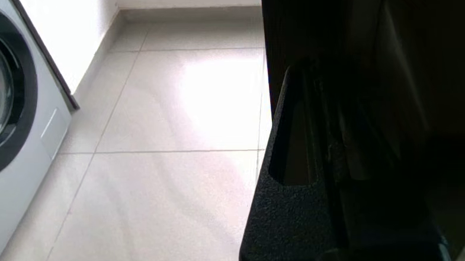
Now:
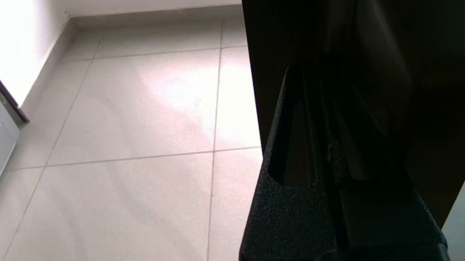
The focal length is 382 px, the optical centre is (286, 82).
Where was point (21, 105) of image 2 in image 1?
[74, 92]
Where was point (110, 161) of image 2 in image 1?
[156, 152]
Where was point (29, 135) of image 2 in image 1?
[80, 121]
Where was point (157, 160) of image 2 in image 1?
[202, 155]
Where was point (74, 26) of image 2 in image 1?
[123, 18]
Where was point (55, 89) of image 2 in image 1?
[105, 78]
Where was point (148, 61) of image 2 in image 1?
[194, 56]
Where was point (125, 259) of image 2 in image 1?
[171, 250]
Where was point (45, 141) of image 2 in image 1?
[94, 128]
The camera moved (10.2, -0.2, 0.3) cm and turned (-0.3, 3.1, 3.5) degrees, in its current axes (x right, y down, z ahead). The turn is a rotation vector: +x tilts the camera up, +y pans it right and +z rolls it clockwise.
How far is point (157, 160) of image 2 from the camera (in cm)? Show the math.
In image 1: (202, 155)
Lens distortion: small
Without the rotation = (202, 155) rotated by (0.3, -3.1, -3.5) degrees = (185, 160)
Disparity in x = 185 - 157 = 28 px
Pixels from centre = 185 - 286 = -101 px
Depth = (focal length · move right - pixels from centre · move ahead) / disparity = (382 · 10.2 - (-101) · 0.3) / 28 = (3896.4 - (-30.3)) / 28 = 3926.7 / 28 = 140.2 cm
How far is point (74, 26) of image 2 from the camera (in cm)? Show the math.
In image 1: (123, 18)
Lens distortion: small
Without the rotation = (123, 18) rotated by (0.3, -3.1, -3.5) degrees = (94, 25)
Disparity in x = 94 - 74 = 20 px
Pixels from centre = 94 - 286 = -192 px
Depth = (focal length · move right - pixels from centre · move ahead) / disparity = (382 · 10.2 - (-192) · 0.3) / 20 = (3896.4 - (-57.6)) / 20 = 3954 / 20 = 197.7 cm
